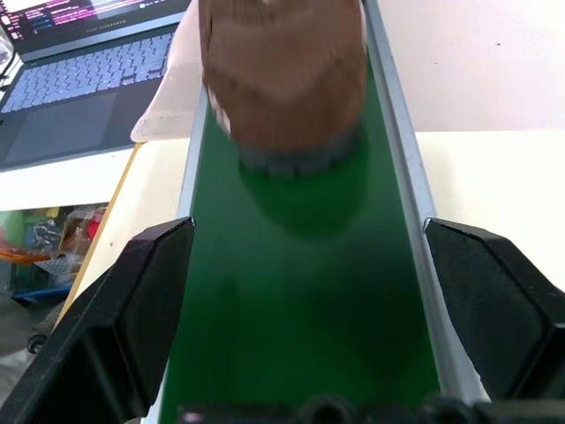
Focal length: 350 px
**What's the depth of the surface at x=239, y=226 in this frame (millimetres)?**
130mm.

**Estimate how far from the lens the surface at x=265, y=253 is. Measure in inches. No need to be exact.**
5in.

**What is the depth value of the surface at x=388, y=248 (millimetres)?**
115mm.

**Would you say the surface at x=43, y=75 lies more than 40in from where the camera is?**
No.

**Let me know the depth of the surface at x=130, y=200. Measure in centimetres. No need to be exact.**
25cm.

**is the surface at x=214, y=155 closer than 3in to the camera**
No.

